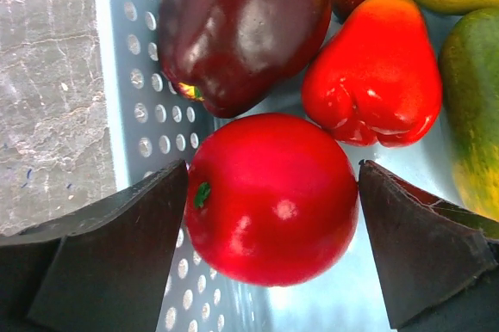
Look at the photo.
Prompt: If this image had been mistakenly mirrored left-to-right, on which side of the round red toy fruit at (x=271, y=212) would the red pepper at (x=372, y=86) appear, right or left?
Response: left

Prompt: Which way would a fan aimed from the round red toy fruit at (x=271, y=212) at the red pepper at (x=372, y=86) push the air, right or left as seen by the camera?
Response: right

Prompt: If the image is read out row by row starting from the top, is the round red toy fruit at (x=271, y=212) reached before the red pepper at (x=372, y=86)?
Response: no

